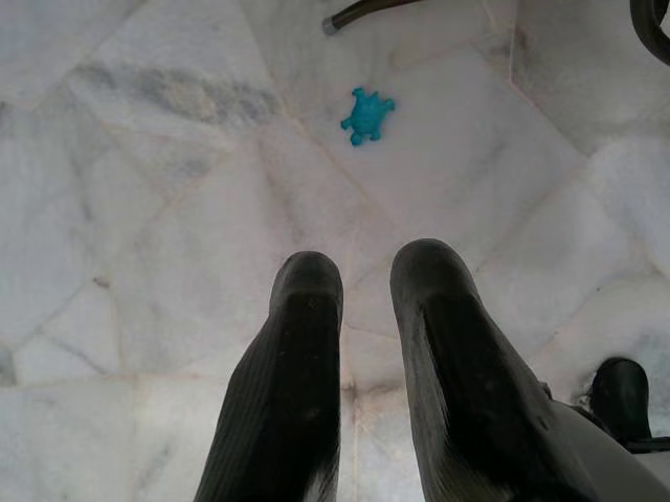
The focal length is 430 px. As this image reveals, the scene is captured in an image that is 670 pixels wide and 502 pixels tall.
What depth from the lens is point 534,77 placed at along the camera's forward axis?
0.668m

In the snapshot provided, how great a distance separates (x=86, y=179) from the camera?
0.761 m

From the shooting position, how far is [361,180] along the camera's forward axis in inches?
27.12

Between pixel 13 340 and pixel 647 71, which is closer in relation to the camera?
pixel 647 71

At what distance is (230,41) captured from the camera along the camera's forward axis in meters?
0.736

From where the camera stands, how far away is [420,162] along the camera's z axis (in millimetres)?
678

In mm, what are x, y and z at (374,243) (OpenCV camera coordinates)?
(55, -11, 681)

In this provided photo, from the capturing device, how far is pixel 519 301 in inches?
25.57

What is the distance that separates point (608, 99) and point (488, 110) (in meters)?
0.180

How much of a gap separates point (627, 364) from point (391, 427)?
0.365 m

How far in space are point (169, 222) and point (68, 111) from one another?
30.2cm

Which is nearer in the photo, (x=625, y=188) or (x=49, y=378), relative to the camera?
(x=625, y=188)

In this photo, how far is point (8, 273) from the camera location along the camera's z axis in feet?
2.518

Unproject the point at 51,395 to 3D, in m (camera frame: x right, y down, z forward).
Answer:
(-0.503, 0.255, 0.740)

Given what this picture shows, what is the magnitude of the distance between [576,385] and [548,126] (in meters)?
0.398

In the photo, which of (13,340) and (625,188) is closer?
(625,188)

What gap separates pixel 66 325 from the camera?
0.745 m

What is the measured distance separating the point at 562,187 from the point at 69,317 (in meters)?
0.848

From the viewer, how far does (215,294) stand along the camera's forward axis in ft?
2.332

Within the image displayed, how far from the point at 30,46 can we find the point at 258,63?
47.8cm

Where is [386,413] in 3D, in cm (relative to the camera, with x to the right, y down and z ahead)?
(7.3, 25.5, 66.4)
